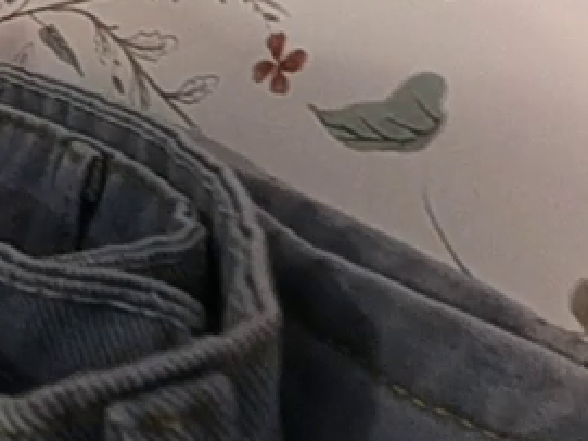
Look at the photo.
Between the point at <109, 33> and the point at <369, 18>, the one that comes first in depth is the point at <369, 18>.
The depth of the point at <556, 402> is 8.6 centimeters.
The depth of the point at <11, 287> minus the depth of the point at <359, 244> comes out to -3.1 centimeters.
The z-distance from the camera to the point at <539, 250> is 11.0 centimeters.
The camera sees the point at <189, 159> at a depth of 13.1 centimeters.
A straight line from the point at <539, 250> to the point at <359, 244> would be 3.2 centimeters long.
